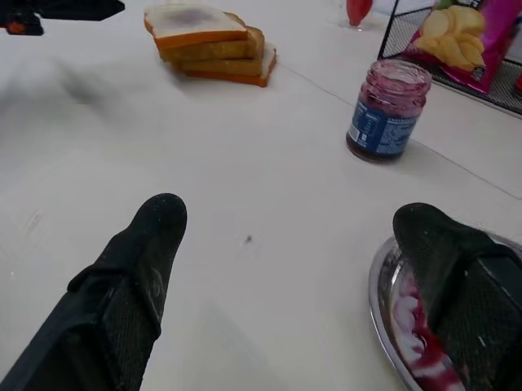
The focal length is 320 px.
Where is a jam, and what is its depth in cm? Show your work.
Position in the image: (395, 87)
Edge pixels: (371, 160), (404, 61)
Span in pixels = sqrt((404 - 371)^2 + (160 - 61)^2) = 104 px
Physical span ≈ 9.1 cm
Depth = focal length * physical span / span in pixels = 320 * 9.1 / 104 = 28.0 cm
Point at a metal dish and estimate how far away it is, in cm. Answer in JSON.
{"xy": [390, 266], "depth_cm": 20.1}
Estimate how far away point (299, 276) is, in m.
0.209
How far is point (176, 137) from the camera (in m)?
0.313
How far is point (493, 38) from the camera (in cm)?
39.8
